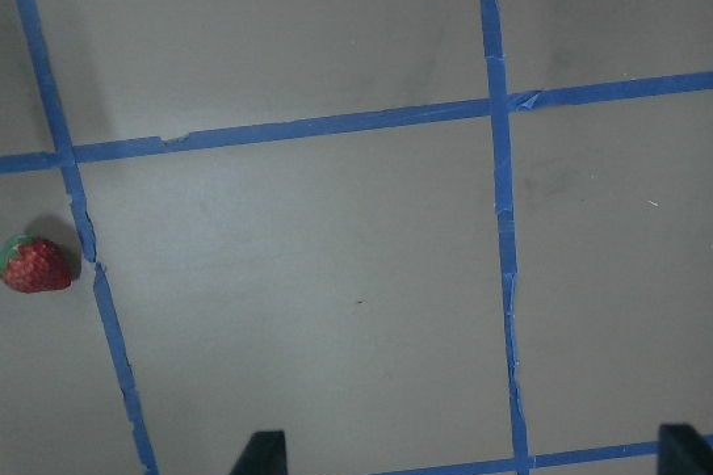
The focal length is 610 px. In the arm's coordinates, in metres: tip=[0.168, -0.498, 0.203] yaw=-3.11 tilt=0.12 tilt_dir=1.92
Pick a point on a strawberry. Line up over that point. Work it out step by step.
Strawberry: at (33, 267)
Where the gripper would land: (432, 246)
Offset right in the image ≈ -0.216 m
Offset up in the image ≈ 0.003 m
Image right, in the arm's axes = (cos(yaw), sin(yaw)) = (cos(-3.11), sin(-3.11)) = (-1.000, -0.032)
Image up, in the arm's axes = (-sin(yaw), cos(yaw)) = (0.032, -1.000)
Move = offset right × image right + offset up × image up = -0.216 × (-1.000, -0.032) + 0.003 × (0.032, -1.000) = (0.216, 0.004) m
Target = tip + move = (0.168, -0.498) + (0.216, 0.004) = (0.384, -0.494) m
Distance to move = √(0.216² + 0.004²) = 0.216 m
Lined up already (within 0.02 m)? 0.216 ≥ 0.02, so no
